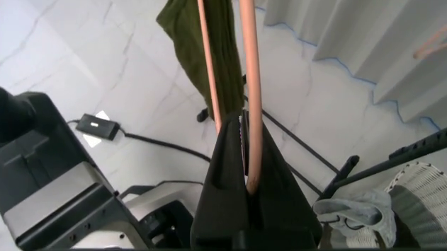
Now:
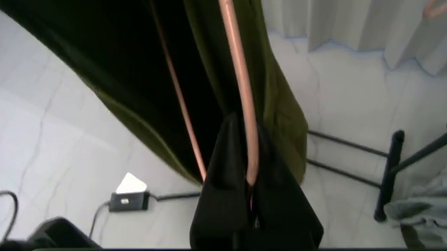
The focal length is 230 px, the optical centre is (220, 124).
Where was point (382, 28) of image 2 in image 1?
[382, 64]
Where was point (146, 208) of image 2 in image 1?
[111, 139]
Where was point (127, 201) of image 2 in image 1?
[96, 125]
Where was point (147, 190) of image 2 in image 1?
[119, 123]
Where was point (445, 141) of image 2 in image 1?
[386, 167]
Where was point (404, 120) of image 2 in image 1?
[363, 148]
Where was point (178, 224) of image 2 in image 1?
[137, 163]
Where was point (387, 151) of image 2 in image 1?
[339, 169]
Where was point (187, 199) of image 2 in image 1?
[152, 144]
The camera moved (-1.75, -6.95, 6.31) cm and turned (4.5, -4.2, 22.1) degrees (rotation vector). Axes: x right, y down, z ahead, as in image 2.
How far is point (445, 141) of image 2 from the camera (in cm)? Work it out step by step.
Same point in image 1: (386, 167)
Lens distortion: small
Without the rotation = (386, 167) rotated by (-4.5, 4.2, -22.1) degrees = (422, 115)
Shift in y = 115 - 141 = -26 px
Pixels from centre = 115 - 124 = -9 px
Depth = (focal length * move down - pixels from centre * move ahead) / shift = (230 * (-6.95) - (-9) * 6.31) / (-26) = (-1598.5 - (-56.79)) / (-26) = -1541.71 / (-26) = 59.3 cm
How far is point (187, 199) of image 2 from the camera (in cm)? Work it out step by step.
Same point in image 1: (152, 144)
Lens distortion: small
Without the rotation = (152, 144) rotated by (-4.5, 4.2, -22.1) degrees = (185, 182)
Shift in y = 182 - 199 = -17 px
Pixels from centre = 182 - 124 = 58 px
Depth = (focal length * move down - pixels from centre * move ahead) / shift = (230 * (-6.95) - 58 * 6.31) / (-17) = (-1598.5 - 365.98) / (-17) = -1964.48 / (-17) = 115.6 cm
